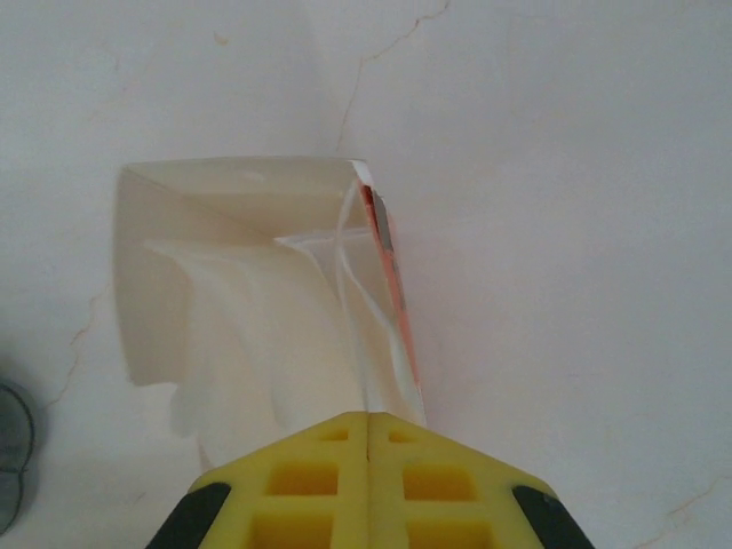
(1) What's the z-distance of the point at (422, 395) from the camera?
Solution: That's 215 millimetres.
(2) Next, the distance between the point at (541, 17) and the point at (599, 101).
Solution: ~53 millimetres
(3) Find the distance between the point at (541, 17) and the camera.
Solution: It's roughly 231 millimetres from the lens.
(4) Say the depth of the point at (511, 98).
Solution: Looks like 228 millimetres.
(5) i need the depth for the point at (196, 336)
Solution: It's about 215 millimetres away.
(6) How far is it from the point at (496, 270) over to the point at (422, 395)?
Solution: About 71 millimetres, straight-line.
